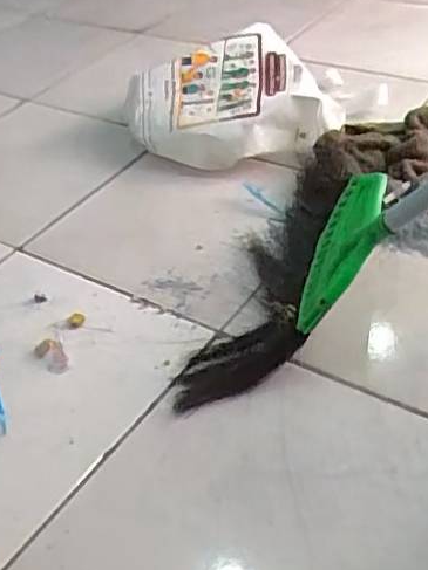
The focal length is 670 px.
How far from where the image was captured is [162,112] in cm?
94.7

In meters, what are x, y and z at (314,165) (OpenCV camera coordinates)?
(0.132, -0.156, 0.883)

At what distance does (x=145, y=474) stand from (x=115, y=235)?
35.2 centimetres

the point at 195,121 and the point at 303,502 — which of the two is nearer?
the point at 303,502

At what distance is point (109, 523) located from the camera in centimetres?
52.3

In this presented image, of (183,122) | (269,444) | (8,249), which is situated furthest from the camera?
(183,122)

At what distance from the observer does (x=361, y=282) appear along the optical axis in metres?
0.696

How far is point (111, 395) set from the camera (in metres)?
0.624

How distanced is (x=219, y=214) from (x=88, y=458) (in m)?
0.370

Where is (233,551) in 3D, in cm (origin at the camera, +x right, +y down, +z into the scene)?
(1.5, 20.1, 49.0)

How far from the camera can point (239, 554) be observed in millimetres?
488

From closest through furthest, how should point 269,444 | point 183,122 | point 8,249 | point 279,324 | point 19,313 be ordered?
point 269,444 < point 279,324 < point 19,313 < point 8,249 < point 183,122

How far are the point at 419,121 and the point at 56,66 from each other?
0.685 m

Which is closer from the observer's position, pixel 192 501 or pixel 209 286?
pixel 192 501

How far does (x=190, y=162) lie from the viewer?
37.66 inches

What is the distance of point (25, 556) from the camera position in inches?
20.07

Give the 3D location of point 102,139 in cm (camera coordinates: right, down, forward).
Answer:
(-17.8, -23.1, 108.1)

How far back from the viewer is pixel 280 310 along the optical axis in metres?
0.655

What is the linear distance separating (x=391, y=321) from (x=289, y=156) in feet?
1.100

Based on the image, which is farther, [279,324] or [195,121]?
[195,121]

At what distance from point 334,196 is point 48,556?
1.678ft

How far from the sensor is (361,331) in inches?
25.12

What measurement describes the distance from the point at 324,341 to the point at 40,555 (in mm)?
317
